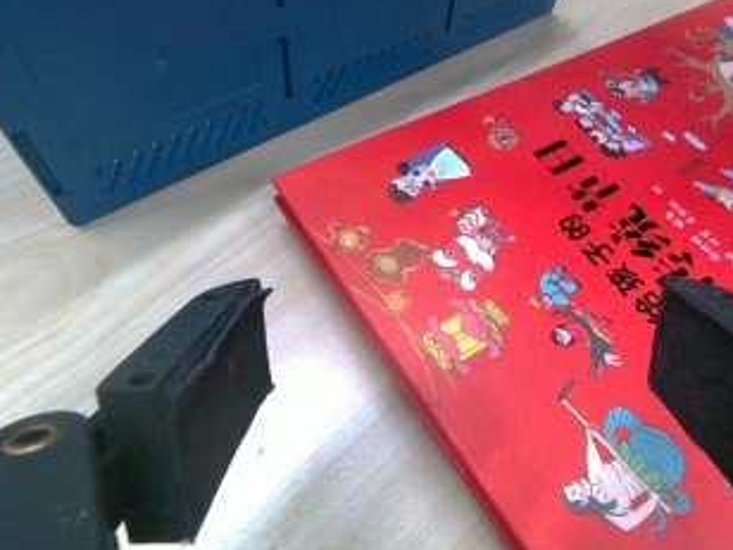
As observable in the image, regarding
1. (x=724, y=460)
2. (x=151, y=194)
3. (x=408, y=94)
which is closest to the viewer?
(x=724, y=460)

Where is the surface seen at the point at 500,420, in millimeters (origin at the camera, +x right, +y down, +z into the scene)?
(35, 37, 130)

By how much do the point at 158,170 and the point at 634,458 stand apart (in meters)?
0.17

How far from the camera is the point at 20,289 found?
0.552 ft

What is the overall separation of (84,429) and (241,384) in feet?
0.09

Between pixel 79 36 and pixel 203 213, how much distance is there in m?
0.07

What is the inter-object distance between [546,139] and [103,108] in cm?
14.5

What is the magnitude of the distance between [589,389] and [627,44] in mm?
169

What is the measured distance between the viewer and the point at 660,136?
0.621ft

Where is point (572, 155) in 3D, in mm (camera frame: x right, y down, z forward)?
(75, -43, 181)

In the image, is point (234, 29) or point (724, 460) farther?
point (234, 29)

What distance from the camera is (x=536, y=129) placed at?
0.616ft

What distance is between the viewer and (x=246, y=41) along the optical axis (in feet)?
0.56

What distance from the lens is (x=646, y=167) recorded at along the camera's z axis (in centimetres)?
17.9

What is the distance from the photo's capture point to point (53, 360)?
0.16 m

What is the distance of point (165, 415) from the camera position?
0.06 metres

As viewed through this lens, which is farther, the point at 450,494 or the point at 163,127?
the point at 163,127

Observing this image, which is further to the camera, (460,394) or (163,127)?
(163,127)

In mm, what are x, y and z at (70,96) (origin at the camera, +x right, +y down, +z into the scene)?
(-80, -48, 146)

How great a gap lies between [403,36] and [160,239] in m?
0.13

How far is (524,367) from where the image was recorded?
0.14m

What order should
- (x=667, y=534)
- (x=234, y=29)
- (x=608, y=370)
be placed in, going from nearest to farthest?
(x=667, y=534) < (x=608, y=370) < (x=234, y=29)

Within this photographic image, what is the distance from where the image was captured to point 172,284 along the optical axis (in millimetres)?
172
